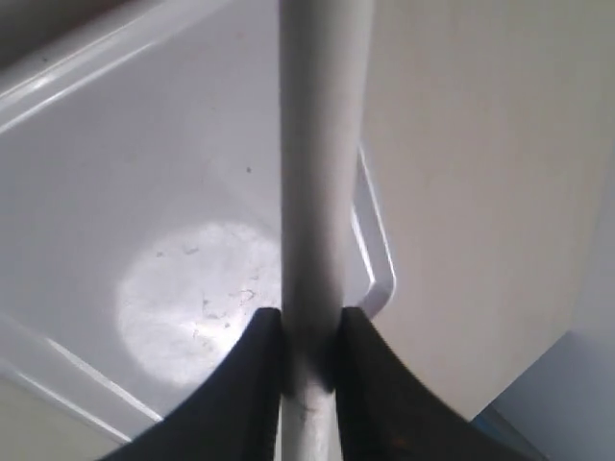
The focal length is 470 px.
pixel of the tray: <184, 144>
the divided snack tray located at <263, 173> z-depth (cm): Not found.
